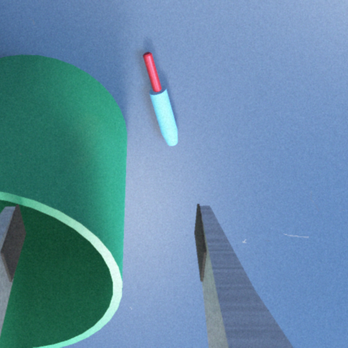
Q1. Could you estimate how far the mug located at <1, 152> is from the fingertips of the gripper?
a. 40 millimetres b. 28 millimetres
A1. a

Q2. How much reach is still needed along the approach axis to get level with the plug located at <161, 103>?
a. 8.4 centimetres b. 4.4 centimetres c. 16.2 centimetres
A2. a

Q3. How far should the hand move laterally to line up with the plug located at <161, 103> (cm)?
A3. Right 1.8 centimetres.

